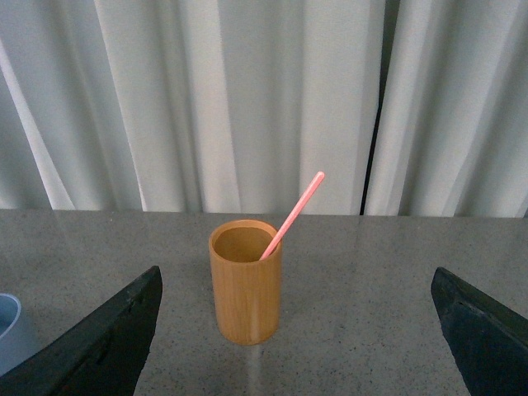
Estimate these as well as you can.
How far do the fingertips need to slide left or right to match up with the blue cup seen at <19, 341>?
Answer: 23.7 cm left
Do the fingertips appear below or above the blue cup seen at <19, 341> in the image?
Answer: above
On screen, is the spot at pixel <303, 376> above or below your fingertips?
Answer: below
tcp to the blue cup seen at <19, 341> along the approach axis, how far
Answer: about 12.1 cm
